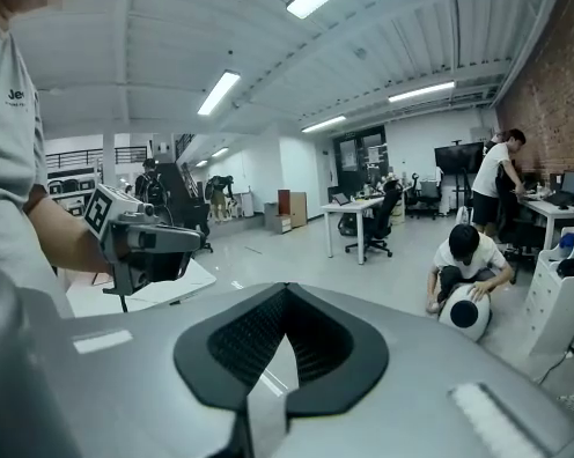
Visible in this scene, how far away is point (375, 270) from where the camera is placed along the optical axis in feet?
6.618

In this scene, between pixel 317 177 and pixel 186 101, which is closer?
pixel 186 101

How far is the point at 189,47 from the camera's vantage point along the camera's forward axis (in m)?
1.227

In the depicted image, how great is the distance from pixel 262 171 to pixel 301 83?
2.588m

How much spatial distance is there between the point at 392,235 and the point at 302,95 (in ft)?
10.630

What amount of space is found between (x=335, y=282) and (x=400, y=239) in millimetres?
1653

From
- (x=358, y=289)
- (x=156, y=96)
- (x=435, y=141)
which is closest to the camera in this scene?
(x=358, y=289)

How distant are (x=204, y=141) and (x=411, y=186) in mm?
5953

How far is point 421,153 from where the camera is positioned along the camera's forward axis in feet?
11.996

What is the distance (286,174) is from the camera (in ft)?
13.907

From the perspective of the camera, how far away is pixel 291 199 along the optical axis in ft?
13.852

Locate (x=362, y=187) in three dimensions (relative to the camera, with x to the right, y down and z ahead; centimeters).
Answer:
(135.8, -70.6, 291.6)

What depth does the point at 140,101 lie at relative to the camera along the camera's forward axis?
1.995 m

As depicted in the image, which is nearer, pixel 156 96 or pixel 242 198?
pixel 156 96

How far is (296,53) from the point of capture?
1594 millimetres

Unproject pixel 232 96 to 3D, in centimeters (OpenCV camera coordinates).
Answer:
(-103.4, -239.4, 257.8)

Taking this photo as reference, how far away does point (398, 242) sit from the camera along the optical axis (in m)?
2.657

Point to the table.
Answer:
(155, 282)
